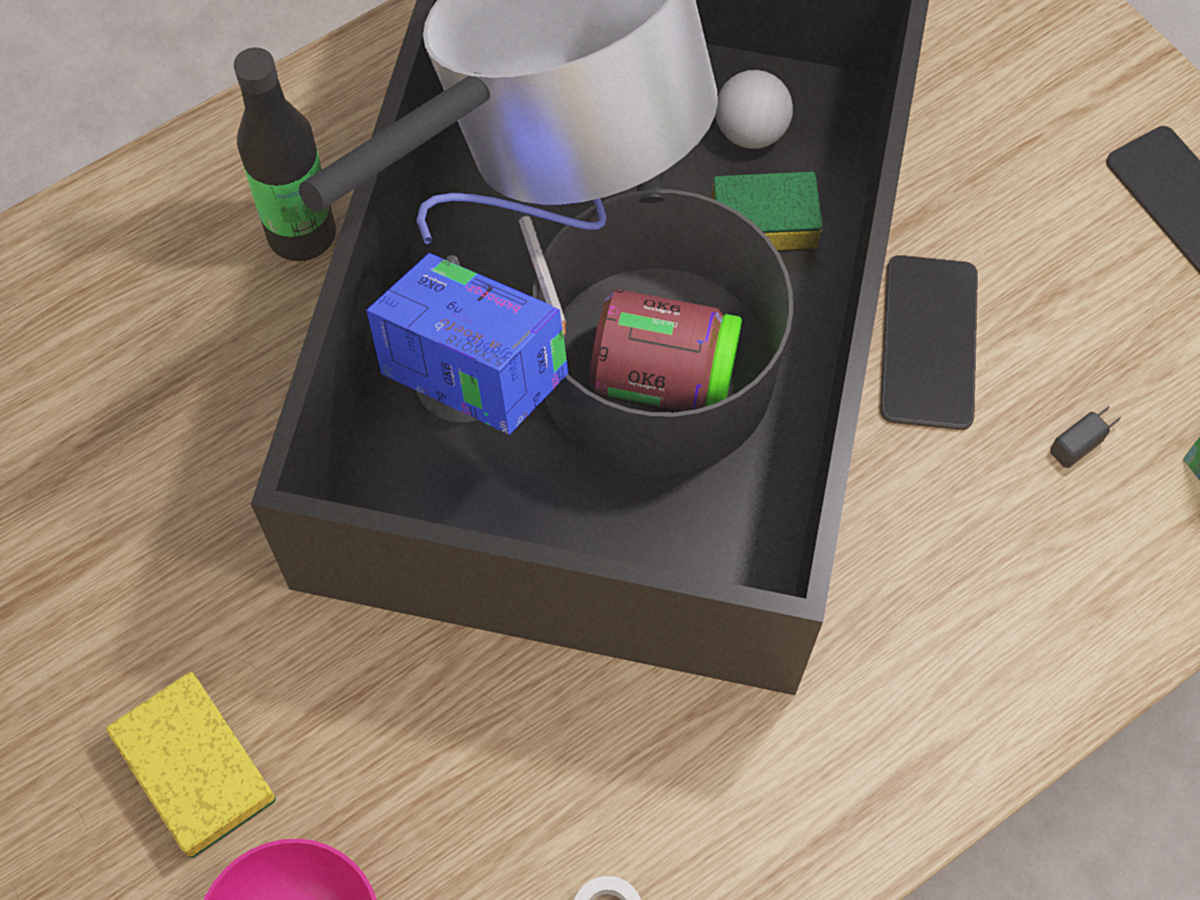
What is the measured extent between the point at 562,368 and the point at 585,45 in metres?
0.29

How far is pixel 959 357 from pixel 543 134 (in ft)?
1.37

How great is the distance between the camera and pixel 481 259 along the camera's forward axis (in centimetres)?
146.3

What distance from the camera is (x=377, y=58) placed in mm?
1555

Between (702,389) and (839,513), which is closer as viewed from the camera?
(839,513)

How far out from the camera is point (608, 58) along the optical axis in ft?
3.90

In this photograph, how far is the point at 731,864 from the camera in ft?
4.11

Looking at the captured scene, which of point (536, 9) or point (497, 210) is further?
point (497, 210)

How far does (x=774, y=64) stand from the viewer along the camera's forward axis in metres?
1.55

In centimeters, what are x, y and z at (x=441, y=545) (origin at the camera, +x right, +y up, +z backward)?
(-10.9, -6.5, -117.8)

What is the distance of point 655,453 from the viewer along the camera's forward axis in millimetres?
1338

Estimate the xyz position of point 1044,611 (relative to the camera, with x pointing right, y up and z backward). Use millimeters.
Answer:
(346, -126, -1336)

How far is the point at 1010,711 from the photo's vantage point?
1.30 m

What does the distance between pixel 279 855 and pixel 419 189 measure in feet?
1.85

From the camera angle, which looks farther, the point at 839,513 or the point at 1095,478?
the point at 1095,478

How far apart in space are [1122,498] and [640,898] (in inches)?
19.74

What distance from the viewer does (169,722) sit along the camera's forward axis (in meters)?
1.27
